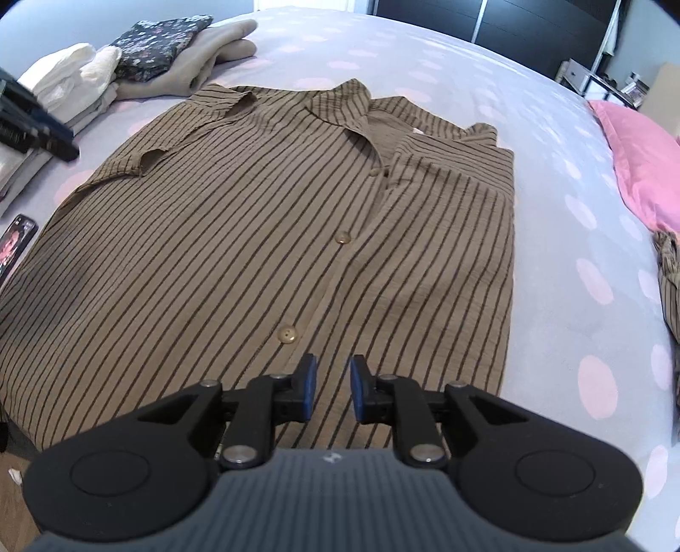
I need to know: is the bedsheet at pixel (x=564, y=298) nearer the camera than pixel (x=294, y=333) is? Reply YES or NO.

NO.

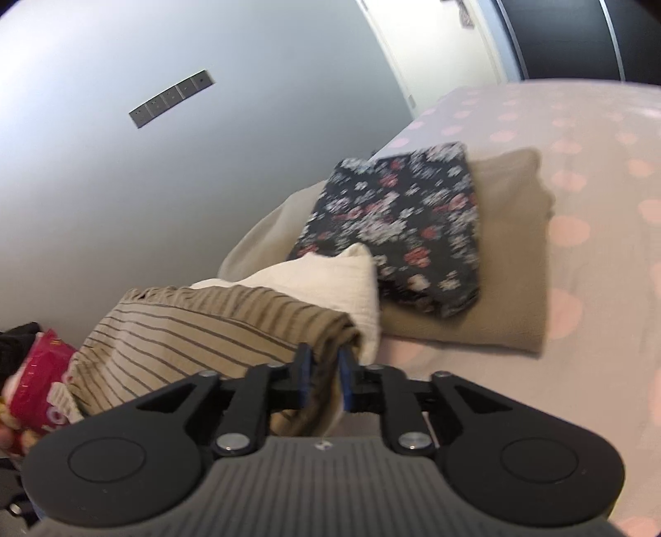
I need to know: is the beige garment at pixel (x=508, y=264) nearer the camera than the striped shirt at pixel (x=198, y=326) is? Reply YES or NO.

NO.

